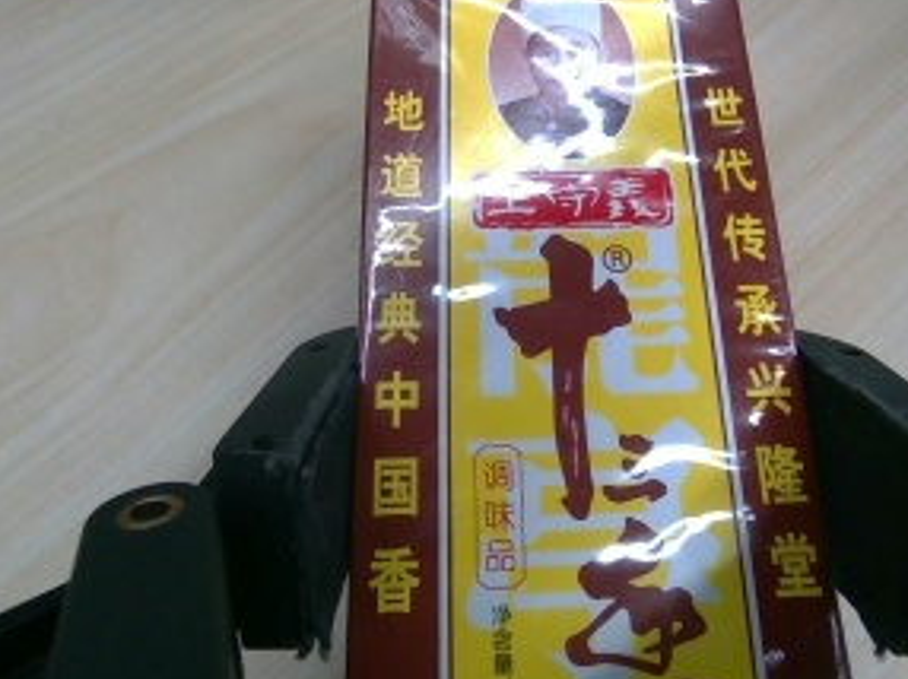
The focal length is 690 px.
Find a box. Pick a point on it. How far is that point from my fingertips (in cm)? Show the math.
Where the fingertips would meet: at (573, 379), depth ≈ 11.4 cm
Box: at (592, 560), depth ≈ 7.2 cm
Ahead = object depth − fingertip depth = 7.2 − 11.4 = -4.2 cm
Right of the fingertips ≈ -0.2 cm
Down from the fingertips ≈ 1.6 cm
Straight-line distance = √(ahead² + right² + down²) = √((-4.2)² + (-0.2)² + 1.6²) = 4.5 cm
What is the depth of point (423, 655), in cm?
6.9
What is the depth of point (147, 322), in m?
0.146
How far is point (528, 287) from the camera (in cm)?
8.2
